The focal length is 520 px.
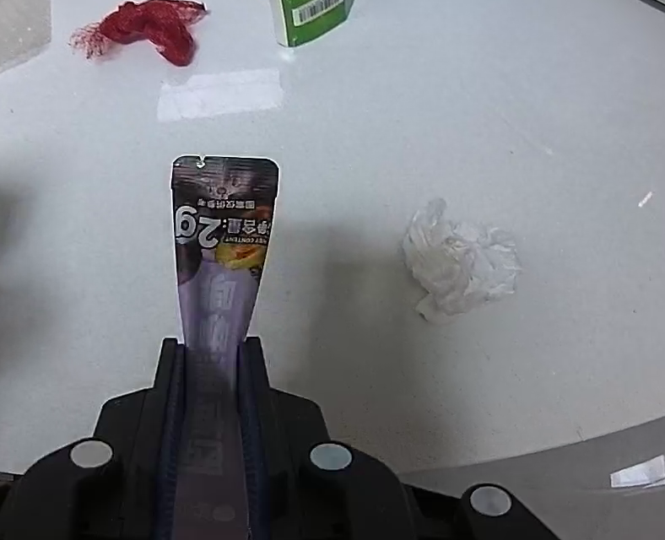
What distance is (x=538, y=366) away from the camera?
0.802 ft

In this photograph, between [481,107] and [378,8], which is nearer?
[481,107]

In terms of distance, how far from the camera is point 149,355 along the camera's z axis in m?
0.238

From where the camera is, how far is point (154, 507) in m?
0.067

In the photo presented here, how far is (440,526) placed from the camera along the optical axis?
7.1cm

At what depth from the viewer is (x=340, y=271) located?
0.852 feet

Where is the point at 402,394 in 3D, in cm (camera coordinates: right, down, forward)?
(3.4, 5.8, 23.7)

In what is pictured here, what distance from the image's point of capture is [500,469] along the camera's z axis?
229 millimetres

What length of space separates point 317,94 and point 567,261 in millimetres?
176

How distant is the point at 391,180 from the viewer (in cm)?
28.1

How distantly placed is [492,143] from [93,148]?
0.791 ft

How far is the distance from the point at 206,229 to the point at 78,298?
0.160 metres

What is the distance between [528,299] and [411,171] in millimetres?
94

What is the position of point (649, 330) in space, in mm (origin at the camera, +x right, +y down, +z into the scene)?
(181, 36, 253)

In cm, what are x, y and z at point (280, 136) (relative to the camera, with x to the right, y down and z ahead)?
(-2.9, -7.6, 29.1)

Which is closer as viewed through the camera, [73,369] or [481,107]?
[73,369]

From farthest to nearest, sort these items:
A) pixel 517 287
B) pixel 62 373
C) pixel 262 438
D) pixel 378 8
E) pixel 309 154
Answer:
pixel 378 8, pixel 309 154, pixel 517 287, pixel 62 373, pixel 262 438

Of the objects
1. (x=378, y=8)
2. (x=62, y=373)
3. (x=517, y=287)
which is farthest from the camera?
(x=378, y=8)

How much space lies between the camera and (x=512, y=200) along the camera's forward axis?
0.919 ft

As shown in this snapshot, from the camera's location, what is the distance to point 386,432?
23.0 cm

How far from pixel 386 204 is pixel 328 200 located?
0.031 metres

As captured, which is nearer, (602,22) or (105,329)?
(105,329)

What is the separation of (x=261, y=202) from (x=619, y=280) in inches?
9.01
